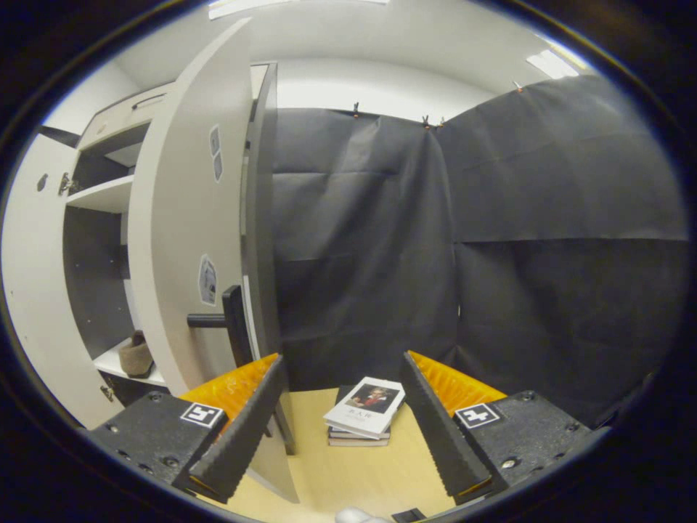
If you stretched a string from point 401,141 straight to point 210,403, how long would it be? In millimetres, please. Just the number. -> 1207
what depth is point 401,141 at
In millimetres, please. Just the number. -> 972
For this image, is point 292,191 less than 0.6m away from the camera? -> nope
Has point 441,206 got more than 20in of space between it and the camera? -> yep
